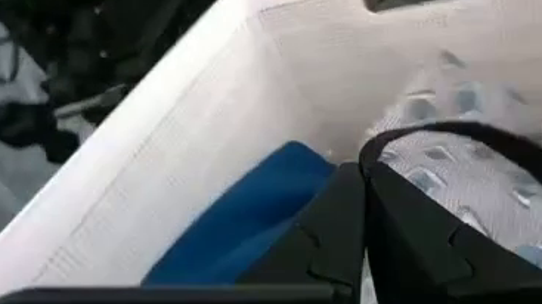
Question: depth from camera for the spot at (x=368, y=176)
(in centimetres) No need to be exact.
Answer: Around 10 centimetres.

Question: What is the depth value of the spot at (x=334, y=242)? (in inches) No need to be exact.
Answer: Around 3 inches.

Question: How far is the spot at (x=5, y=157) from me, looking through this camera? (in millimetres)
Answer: Around 2017 millimetres.

